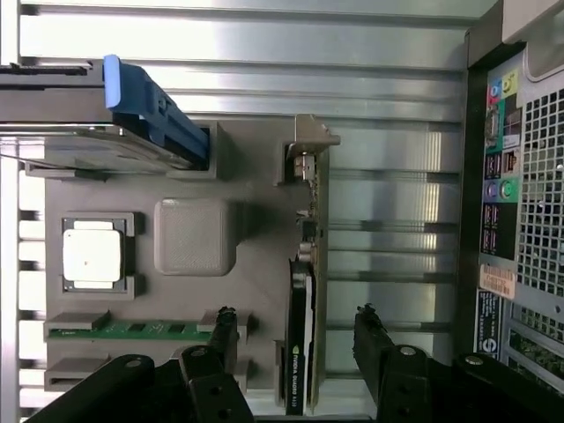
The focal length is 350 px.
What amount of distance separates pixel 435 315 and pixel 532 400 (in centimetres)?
20.7

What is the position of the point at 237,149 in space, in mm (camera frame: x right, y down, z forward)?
(-33, -50, 265)

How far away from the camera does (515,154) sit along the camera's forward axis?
0.219 meters

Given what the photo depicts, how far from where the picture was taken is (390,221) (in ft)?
0.888

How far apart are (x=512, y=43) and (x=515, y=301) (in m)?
0.161

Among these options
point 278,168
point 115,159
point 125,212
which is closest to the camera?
point 115,159

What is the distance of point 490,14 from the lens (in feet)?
0.744

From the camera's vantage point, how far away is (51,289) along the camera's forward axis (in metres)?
0.265

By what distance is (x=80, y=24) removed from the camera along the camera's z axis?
27.0 centimetres

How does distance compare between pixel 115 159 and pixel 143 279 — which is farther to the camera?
pixel 143 279

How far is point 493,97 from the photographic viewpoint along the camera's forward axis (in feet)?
0.794

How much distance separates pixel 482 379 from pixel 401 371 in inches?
0.77

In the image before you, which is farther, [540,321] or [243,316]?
[243,316]

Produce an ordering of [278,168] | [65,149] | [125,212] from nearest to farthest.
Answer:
[65,149] < [278,168] < [125,212]

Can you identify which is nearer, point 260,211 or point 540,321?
point 540,321

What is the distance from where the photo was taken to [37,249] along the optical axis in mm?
273

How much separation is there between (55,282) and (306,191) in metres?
0.205

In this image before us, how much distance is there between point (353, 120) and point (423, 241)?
10.9cm

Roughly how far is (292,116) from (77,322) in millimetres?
219

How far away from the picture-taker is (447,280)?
27.1 cm

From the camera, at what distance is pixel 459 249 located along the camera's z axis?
0.257 metres

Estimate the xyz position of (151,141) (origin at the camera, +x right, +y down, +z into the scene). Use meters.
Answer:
(-0.053, -0.030, 0.140)

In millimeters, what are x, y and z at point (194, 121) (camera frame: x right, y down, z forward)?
(-66, -72, 263)
